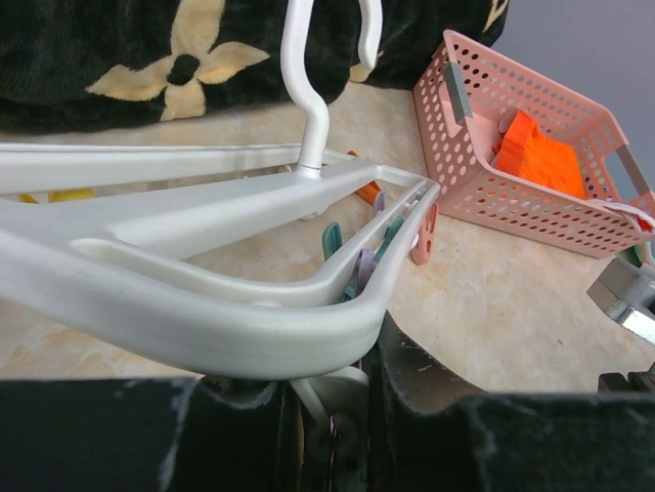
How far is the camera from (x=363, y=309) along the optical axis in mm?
87

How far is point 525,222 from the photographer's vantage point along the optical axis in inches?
18.56

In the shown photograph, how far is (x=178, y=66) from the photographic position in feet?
1.049

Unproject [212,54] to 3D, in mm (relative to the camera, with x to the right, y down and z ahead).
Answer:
(-86, -142, 329)

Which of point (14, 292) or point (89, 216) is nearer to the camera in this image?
point (14, 292)

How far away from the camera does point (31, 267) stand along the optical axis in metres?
0.076

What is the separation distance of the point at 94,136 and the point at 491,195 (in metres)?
0.346

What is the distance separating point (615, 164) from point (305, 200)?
1.756ft

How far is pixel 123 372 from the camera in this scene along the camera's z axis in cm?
26.0

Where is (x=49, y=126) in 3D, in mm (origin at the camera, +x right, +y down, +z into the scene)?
(-189, -81, 302)

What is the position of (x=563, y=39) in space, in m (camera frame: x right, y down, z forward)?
(0.376, -0.328, 0.689)

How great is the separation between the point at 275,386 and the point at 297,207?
132 mm

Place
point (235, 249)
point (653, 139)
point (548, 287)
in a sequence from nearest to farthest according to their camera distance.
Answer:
point (235, 249)
point (548, 287)
point (653, 139)

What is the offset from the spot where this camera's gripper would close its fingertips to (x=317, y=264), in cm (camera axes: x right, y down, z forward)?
(-1.1, -0.4, 21.1)

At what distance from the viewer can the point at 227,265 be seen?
0.324m

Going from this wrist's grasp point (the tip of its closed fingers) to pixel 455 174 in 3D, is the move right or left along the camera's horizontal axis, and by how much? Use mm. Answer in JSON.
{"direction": "right", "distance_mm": 123}

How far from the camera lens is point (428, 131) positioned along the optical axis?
0.492 m

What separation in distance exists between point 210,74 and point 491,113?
1.314 feet

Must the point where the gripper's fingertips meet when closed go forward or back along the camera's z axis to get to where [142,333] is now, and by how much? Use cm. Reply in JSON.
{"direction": "back", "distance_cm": 7.6}

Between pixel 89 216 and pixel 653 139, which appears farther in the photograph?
pixel 653 139

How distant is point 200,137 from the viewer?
371 millimetres

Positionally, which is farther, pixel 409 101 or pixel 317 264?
pixel 409 101

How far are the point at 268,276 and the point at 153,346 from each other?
0.262 meters

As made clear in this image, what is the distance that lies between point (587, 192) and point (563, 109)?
11.8cm

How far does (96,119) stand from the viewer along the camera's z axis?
31.3cm

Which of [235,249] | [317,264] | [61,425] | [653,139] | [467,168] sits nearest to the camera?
[61,425]

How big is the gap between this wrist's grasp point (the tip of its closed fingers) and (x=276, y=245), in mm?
208
